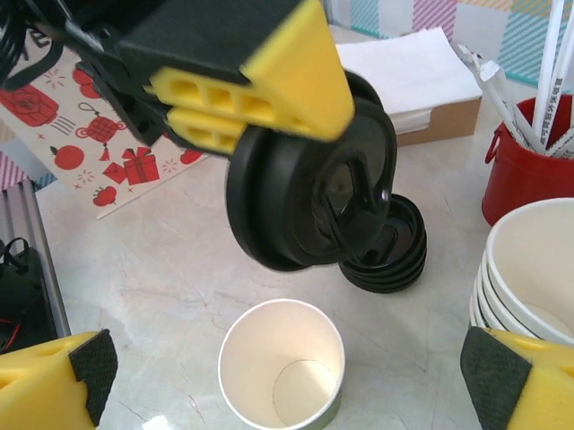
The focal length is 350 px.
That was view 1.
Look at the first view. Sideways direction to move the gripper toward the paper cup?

right

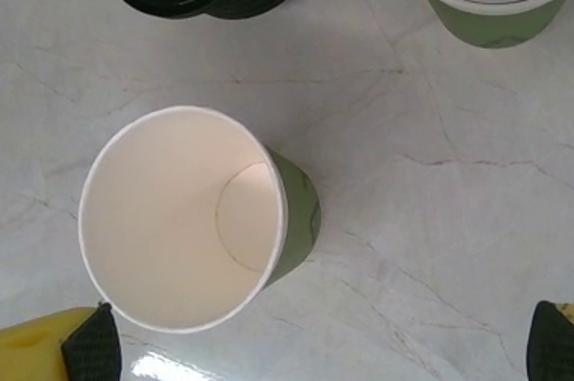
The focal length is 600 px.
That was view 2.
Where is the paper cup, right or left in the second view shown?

left

